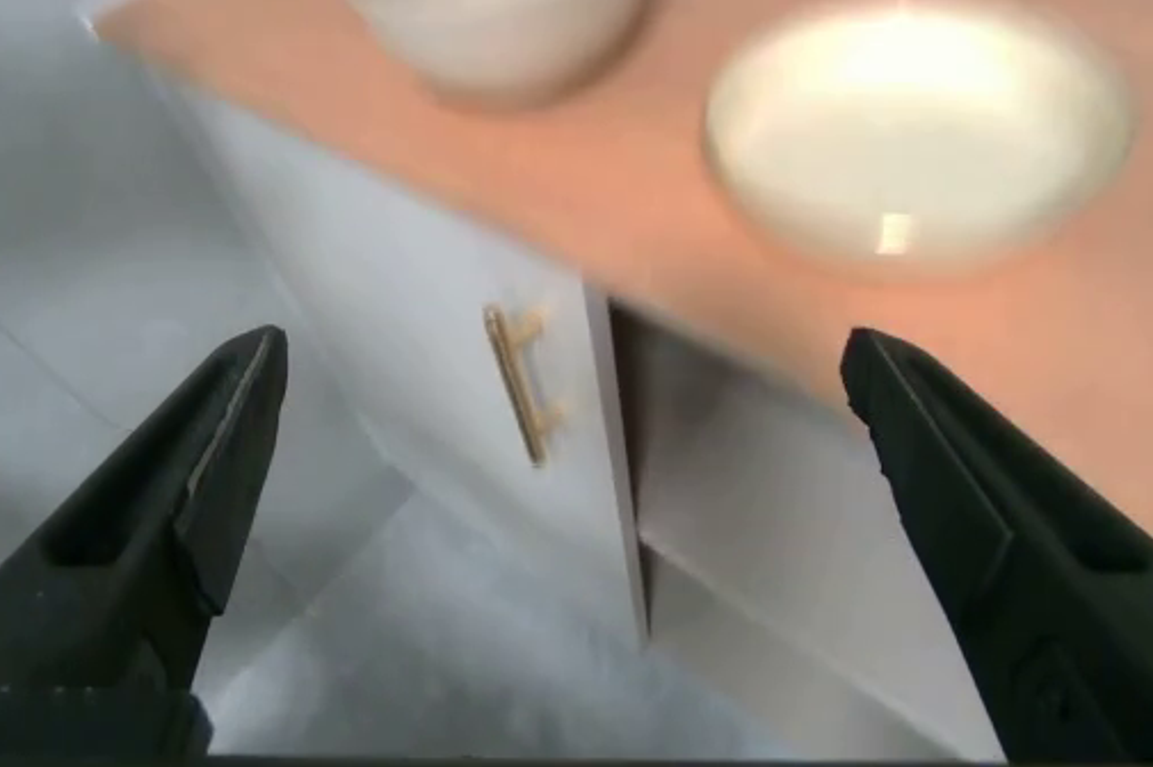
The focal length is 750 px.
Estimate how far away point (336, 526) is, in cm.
105.3
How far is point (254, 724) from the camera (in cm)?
100.7
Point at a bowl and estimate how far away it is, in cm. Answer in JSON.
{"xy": [505, 23], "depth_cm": 32.0}
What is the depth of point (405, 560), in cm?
107.2
